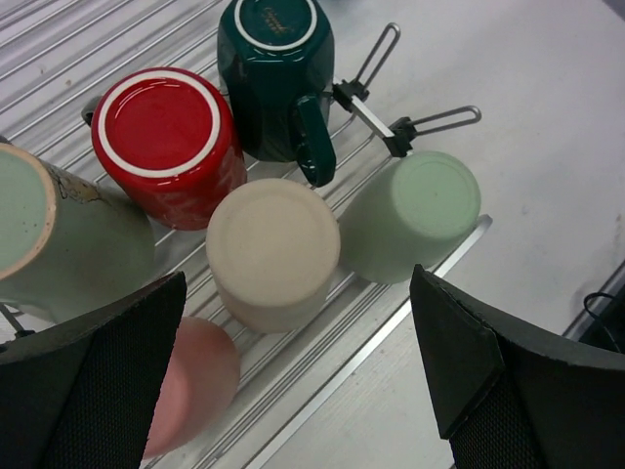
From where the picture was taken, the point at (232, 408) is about 31 centimeters away.
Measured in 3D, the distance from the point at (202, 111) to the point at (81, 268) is 11 centimeters.
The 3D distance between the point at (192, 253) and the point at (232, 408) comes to 14 centimeters.
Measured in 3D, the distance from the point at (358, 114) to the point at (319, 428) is 26 centimeters.
